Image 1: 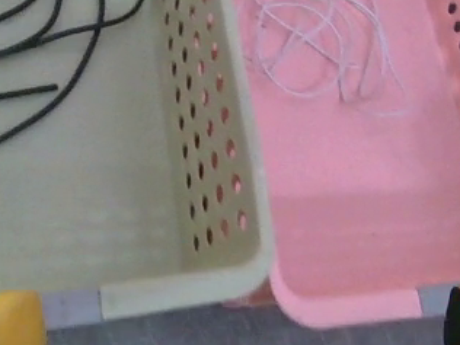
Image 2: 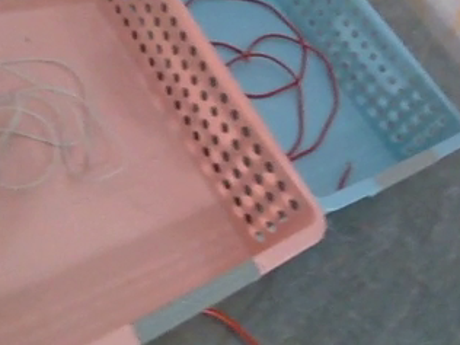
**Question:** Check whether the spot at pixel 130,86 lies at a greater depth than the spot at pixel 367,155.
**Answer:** No

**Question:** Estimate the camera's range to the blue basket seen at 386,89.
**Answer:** ~53.9cm

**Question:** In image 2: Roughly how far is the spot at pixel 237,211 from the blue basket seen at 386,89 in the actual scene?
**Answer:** ~21.3cm

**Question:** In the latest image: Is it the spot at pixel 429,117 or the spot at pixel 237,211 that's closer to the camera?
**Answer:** The spot at pixel 237,211

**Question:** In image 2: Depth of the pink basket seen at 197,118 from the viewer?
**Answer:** ~43.0cm

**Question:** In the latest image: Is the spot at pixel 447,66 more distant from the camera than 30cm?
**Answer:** Yes

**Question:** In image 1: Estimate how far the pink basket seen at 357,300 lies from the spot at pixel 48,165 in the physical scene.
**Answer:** ~15.3cm

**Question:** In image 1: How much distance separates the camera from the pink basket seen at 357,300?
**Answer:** ~22.4cm

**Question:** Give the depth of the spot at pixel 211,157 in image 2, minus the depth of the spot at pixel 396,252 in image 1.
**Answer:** 9.2cm

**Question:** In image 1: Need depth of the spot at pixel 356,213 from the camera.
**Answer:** ~33.3cm

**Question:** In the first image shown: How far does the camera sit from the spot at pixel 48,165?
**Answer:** ~27.4cm

